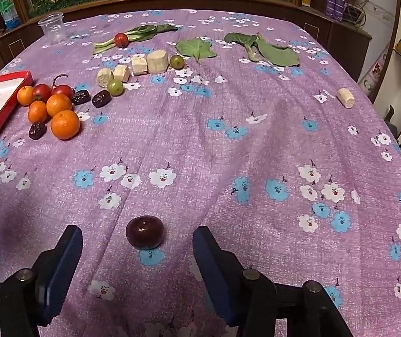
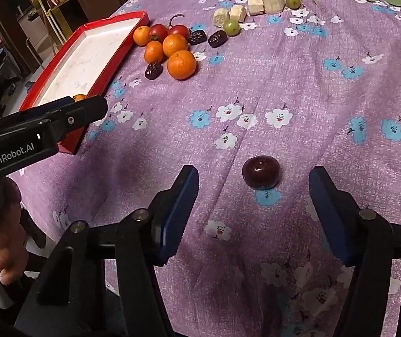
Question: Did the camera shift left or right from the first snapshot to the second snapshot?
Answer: left

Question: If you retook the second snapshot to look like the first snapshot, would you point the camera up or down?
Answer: up

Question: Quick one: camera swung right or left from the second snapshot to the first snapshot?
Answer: right

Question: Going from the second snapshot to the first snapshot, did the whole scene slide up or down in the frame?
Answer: down

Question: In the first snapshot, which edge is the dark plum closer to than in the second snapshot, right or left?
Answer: left

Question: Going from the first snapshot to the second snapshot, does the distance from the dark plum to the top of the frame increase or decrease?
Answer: decrease

